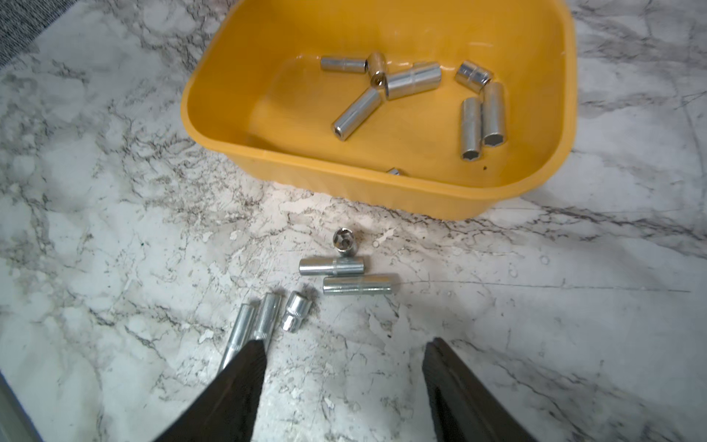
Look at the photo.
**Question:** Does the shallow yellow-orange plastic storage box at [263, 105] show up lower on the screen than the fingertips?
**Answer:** no

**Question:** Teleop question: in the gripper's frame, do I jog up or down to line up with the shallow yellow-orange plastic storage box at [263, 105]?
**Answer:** up

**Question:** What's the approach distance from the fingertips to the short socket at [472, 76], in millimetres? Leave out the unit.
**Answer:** 174

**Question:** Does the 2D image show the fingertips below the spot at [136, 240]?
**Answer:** yes

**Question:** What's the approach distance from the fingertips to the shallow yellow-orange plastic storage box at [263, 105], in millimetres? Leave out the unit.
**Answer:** 202

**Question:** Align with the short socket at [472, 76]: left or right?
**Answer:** right

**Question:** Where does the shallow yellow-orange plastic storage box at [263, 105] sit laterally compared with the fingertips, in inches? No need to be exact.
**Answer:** 3 to the left

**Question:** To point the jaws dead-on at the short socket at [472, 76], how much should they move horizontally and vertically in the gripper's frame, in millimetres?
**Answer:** 106 to the right; 93 up

